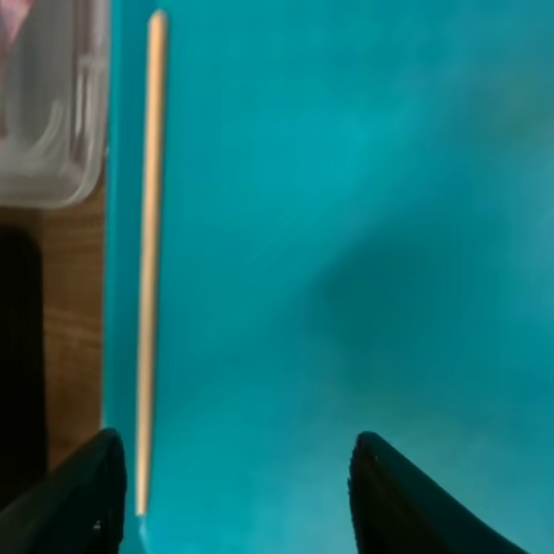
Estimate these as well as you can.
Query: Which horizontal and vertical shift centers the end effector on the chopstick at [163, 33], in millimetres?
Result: left: 33 mm, up: 77 mm
